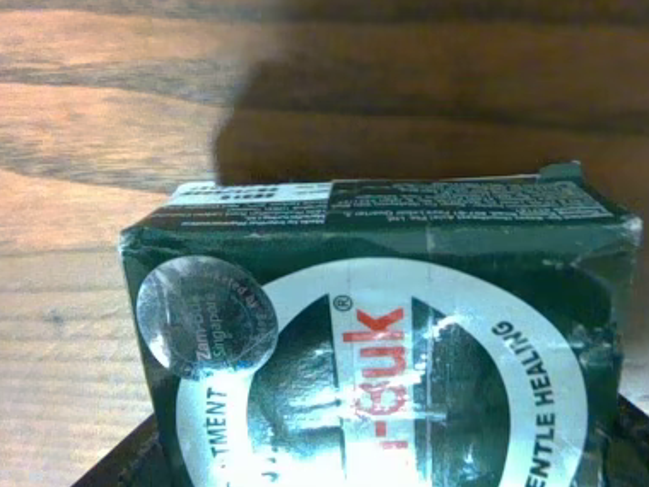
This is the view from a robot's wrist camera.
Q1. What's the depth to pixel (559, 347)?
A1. I'd estimate 6.4 centimeters.

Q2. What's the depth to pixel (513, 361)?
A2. I'd estimate 6.5 centimeters.

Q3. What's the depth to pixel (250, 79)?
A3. I'd estimate 9.0 centimeters.

